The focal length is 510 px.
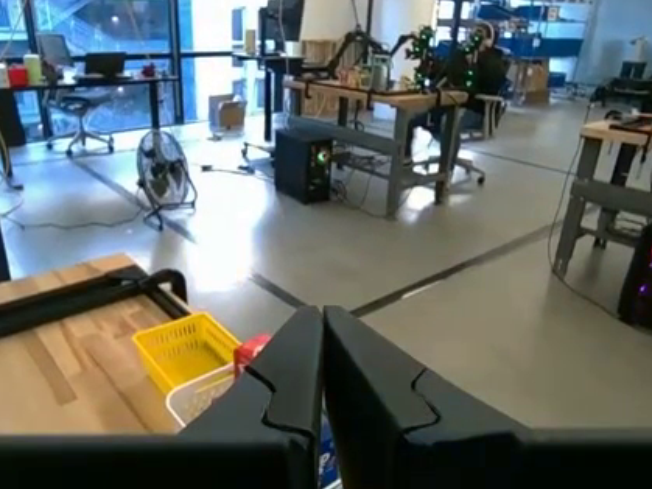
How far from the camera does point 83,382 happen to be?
64.6cm

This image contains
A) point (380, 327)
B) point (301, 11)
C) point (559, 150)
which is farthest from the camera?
point (559, 150)

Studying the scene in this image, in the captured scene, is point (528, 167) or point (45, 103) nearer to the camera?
point (45, 103)

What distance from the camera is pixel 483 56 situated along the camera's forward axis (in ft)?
12.296

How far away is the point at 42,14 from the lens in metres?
4.246

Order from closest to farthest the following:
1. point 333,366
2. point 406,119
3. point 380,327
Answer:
point 333,366
point 380,327
point 406,119

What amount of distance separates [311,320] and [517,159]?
557.4cm

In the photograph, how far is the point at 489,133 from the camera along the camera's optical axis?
470.0 cm

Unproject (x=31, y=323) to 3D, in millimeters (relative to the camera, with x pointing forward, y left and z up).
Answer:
(748, 457, -122)

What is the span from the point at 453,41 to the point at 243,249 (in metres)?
2.181

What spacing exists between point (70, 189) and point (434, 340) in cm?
319.1

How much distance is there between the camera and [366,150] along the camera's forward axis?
3.907 m

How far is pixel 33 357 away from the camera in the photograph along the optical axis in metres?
0.685

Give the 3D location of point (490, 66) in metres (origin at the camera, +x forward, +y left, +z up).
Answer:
(3.814, -1.201, 1.307)

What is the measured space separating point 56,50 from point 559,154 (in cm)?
480.6

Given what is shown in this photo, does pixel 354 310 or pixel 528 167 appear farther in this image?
pixel 528 167

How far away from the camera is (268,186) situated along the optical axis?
4.217 meters

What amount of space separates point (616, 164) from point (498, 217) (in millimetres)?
956

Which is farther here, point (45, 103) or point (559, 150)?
point (559, 150)

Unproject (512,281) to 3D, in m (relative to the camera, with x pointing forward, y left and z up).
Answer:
(2.901, -1.030, -0.204)

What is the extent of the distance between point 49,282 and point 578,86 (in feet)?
18.943

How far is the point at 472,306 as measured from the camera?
2642 millimetres

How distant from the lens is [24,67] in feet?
12.097
